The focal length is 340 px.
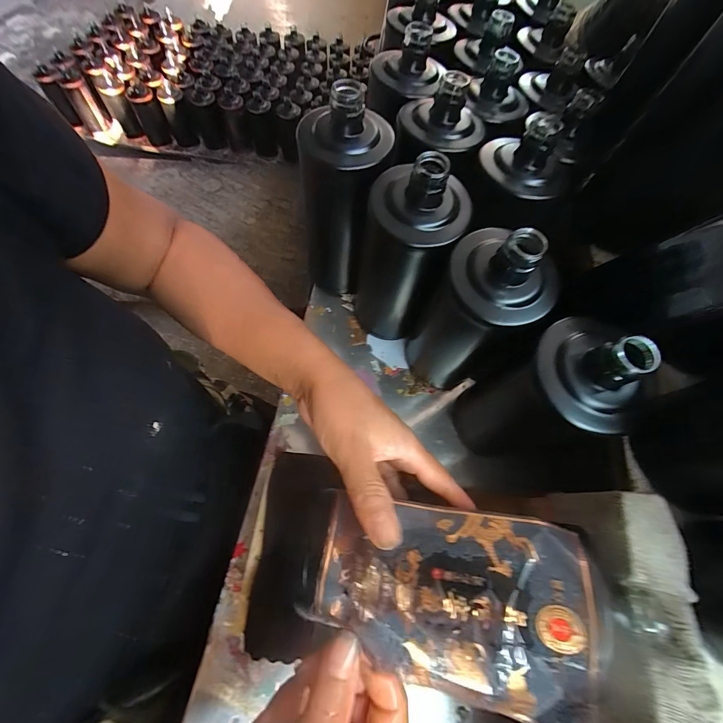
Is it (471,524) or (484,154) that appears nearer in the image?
(471,524)

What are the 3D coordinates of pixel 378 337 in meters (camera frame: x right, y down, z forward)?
(0.020, -0.028, 0.394)

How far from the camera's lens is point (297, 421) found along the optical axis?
0.347 metres

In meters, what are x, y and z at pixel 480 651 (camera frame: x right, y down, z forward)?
(0.058, 0.141, 0.164)

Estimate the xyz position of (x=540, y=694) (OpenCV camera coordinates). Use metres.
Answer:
(0.084, 0.156, 0.158)

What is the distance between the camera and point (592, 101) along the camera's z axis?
286 mm

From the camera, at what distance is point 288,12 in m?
1.655

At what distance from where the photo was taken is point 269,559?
0.260 meters

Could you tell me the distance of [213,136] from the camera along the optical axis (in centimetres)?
116.8

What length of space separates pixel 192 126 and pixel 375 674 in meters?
1.497

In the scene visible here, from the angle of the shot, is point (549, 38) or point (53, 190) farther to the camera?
point (549, 38)

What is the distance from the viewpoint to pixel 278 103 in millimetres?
1050

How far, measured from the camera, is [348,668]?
6.38 inches

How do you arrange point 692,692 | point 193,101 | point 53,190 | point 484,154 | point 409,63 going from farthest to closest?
point 193,101, point 409,63, point 484,154, point 53,190, point 692,692

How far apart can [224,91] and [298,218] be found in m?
0.469

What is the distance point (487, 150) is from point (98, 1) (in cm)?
252.9

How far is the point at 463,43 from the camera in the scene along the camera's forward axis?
365 millimetres

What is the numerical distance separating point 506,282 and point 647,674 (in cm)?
22.0

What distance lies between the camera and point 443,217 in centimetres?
24.6

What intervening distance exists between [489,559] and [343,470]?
9.2 cm

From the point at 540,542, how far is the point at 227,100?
4.537 feet

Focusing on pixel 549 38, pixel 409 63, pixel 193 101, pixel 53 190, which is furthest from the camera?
pixel 193 101

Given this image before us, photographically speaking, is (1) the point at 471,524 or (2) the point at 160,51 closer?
(1) the point at 471,524
